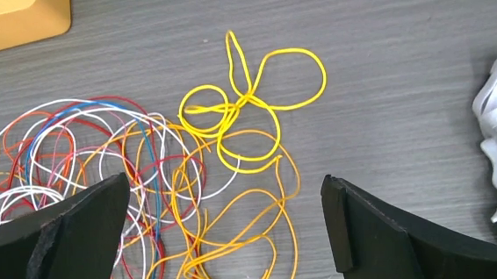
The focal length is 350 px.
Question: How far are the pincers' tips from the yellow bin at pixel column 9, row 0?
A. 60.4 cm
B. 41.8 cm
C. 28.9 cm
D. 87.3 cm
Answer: B.

